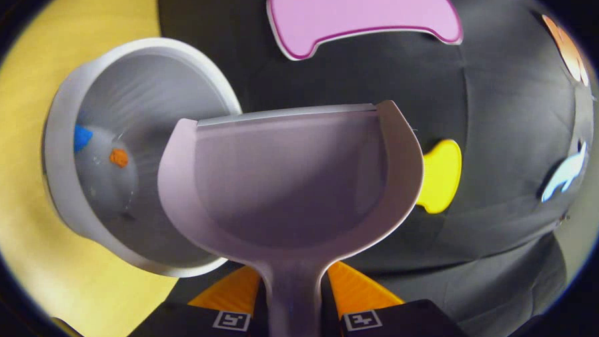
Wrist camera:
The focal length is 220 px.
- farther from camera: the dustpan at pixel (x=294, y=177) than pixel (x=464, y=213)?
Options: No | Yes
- No
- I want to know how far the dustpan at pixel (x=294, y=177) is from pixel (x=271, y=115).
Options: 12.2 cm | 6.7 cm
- 6.7 cm
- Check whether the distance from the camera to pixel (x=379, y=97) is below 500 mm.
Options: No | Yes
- Yes
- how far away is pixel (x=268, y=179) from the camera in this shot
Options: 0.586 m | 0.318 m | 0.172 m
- 0.172 m
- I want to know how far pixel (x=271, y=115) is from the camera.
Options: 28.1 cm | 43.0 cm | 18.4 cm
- 18.4 cm
